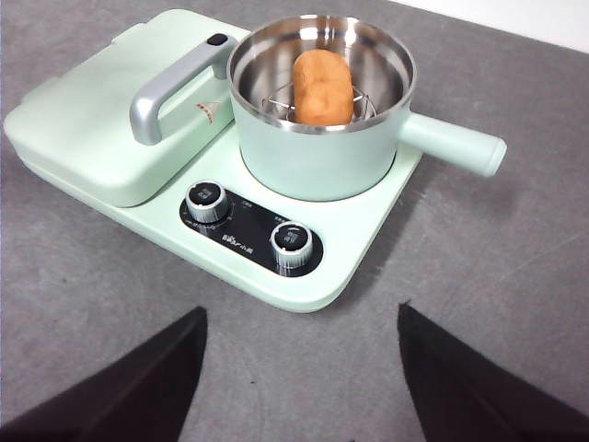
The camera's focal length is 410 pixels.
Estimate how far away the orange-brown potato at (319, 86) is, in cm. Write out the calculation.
True size ≈ 4.9 cm
Opposite edges: (293, 88), (350, 85)
Size in pixels = √((350 − 293)² + (88 − 85)²) = 57 px
Distance from the camera = focal length × true size ÷ size in pixels = 410 × 4.9 ÷ 57 = 35.2 cm
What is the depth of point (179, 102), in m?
0.380
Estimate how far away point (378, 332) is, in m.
0.357
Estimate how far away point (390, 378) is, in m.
0.334
